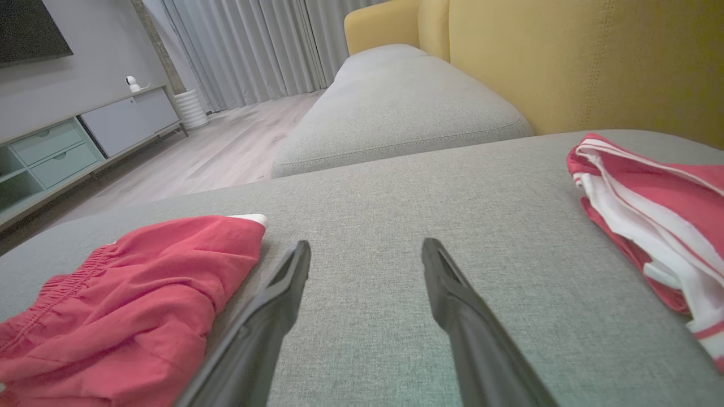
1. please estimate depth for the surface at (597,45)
Around 40.9 centimeters.
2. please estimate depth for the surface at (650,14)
Around 35.8 centimeters.
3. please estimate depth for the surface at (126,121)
Around 211.5 centimeters.
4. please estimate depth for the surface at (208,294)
Around 18.3 centimeters.
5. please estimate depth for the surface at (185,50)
Around 318.1 centimeters.
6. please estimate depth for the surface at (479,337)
Around 7.0 centimeters.
